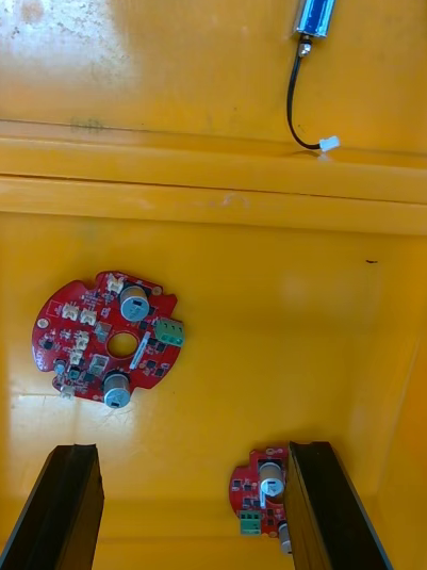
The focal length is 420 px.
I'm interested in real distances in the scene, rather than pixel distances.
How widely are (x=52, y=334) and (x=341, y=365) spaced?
0.193m

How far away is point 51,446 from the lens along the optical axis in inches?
11.83

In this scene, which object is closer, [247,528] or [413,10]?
[413,10]

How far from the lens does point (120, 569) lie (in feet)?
1.080

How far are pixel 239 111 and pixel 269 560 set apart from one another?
336mm

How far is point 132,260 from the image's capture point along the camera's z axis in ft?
0.825

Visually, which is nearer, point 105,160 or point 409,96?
point 105,160

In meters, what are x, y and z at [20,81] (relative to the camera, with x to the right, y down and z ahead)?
(-0.102, -0.108, 0.210)

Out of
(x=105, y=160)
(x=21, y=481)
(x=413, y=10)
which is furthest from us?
(x=21, y=481)

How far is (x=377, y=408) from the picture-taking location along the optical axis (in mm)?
316

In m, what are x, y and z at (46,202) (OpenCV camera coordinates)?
(-0.071, -0.035, 0.173)

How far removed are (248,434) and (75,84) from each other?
0.256m

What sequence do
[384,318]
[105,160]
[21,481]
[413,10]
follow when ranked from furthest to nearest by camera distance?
1. [21,481]
2. [384,318]
3. [413,10]
4. [105,160]

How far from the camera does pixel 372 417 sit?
318 millimetres

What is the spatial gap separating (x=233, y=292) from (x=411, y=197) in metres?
0.118

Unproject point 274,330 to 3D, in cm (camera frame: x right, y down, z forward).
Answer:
(4.0, 3.0, 28.1)

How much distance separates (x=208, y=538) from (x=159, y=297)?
0.219m

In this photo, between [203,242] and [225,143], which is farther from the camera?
[203,242]

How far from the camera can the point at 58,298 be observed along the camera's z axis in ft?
0.789

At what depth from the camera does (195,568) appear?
0.335 m

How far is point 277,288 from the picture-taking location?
269mm

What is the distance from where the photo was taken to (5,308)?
0.837 ft

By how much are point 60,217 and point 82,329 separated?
68mm
